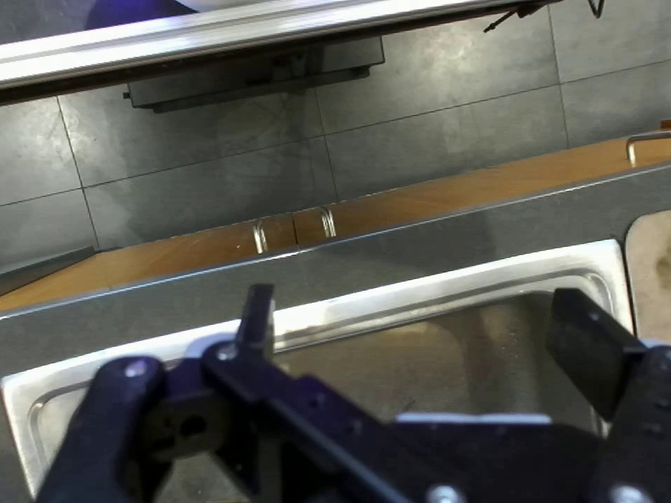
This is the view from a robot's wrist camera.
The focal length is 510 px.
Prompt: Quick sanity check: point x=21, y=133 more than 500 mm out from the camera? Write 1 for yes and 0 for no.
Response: 1

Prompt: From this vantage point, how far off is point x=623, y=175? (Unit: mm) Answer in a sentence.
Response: The camera is separated from point x=623, y=175 by 479 mm.

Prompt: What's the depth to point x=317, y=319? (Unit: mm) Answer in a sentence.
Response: By my estimate, point x=317, y=319 is 460 mm from the camera.

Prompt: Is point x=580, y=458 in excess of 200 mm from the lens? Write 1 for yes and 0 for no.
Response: 0

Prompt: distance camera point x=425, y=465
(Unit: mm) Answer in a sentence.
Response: Point x=425, y=465 appears at a camera distance of 75 mm.

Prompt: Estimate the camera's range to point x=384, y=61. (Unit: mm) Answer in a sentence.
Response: Along the camera's viewing axis, point x=384, y=61 is 1400 mm out.

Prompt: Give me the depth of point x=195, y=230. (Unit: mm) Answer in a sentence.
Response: The estimated depth of point x=195, y=230 from the camera is 1409 mm.

